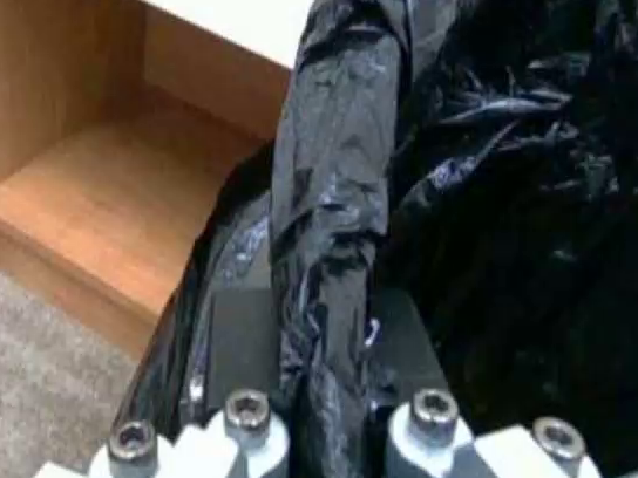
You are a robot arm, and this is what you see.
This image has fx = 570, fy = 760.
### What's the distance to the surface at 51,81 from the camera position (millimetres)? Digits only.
579

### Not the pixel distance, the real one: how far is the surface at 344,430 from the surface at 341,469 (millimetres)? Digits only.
5

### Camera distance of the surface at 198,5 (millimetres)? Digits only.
377

